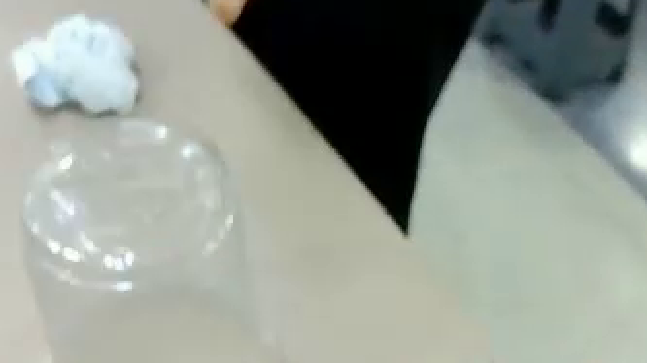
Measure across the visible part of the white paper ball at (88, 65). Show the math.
Actual size ≈ 6.3 cm
Endpoints: (12, 65), (135, 65)
Apparent size = 135 − 12 = 123 px
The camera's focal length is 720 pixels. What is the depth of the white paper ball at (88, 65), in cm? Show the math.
Depth = focal length × actual size ÷ apparent size = 720 × 6.3 ÷ 123 = 36.9 cm
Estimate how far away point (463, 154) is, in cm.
162.1
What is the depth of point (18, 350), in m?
0.271
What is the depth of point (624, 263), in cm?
141.4
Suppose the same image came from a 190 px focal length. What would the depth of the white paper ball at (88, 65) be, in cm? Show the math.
Depth = focal length × actual size ÷ apparent size = 190 × 6.3 ÷ 123 = 9.7 cm
